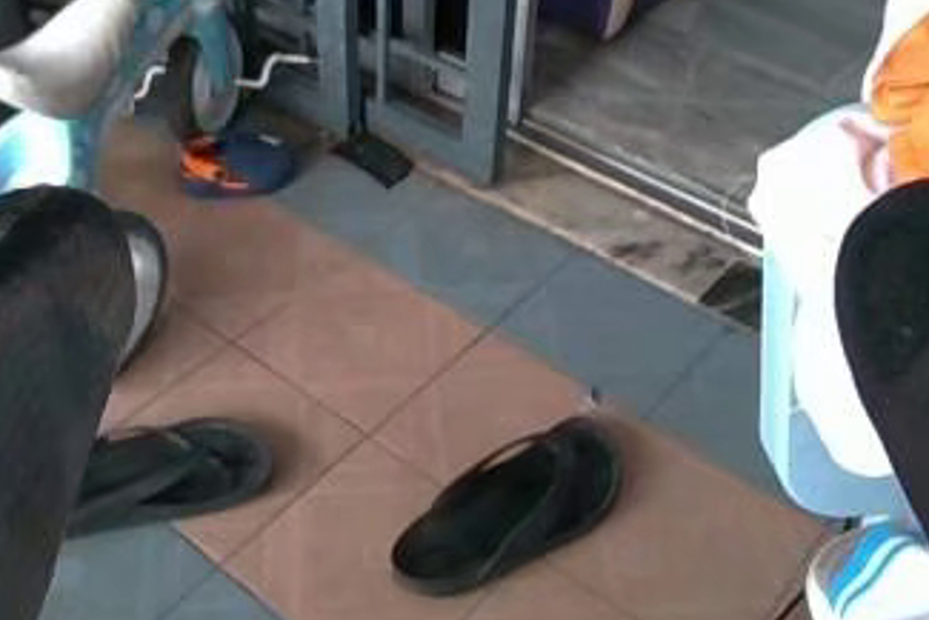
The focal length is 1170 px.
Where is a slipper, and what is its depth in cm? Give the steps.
Location: (538, 490)
Endpoints: (395, 565), (615, 455)
Span in the image = sqrt((615 - 395)^2 + (565 - 455)^2) = 246 px
True span ≈ 21.9 cm
Depth = focal length * true span / span in the image = 1170 * 21.9 / 246 = 104.2 cm
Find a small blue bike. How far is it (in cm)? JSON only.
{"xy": [75, 75], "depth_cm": 113.2}
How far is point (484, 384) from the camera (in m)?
1.13
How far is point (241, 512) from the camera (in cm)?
102.5
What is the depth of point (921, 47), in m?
0.38
